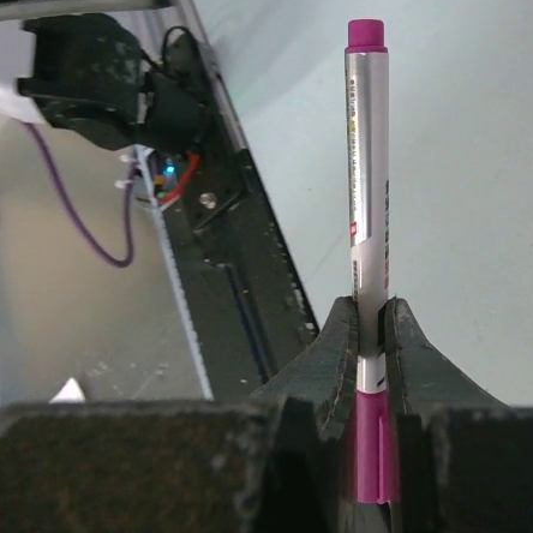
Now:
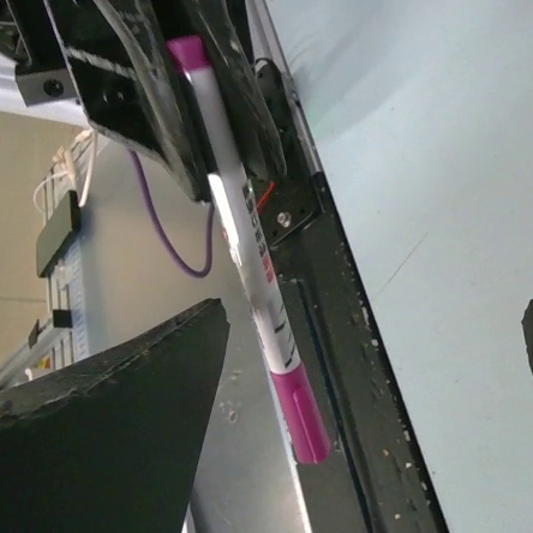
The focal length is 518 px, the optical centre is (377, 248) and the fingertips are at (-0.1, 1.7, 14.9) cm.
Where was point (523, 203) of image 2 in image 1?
[458, 175]
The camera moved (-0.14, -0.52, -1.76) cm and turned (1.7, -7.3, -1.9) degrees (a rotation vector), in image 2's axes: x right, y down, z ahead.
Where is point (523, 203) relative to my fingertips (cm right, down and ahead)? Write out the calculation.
In image 1: (458, 175)
Lens distortion: small
Without the rotation = (458, 175) rotated by (-1.7, 7.3, 1.9) degrees = (529, 193)
Disparity in y = 193 - 203 = -10 px
Pixels from centre = 193 - 248 = -55 px
Depth = (focal length * move down - pixels from centre * move ahead) / disparity = (518 * (-0.52) - (-55) * (-1.76)) / (-10) = (-269.36 - 96.8) / (-10) = -366.16 / (-10) = 36.6 cm
Right of the camera = (x - centre x) * depth / focal length = (523 - 377) * 36.6 / 518 = 10.3 cm
Down from the camera = (y - centre y) * depth / focal length = (203 - 248) * 36.6 / 518 = -3.2 cm
From the fingertips = (right, down, depth) - fingertips = (10.3, -3.2, 36.6) - (-0.1, 1.7, 14.9) = (10.4, -4.9, 21.7) cm
Between the fingers? no
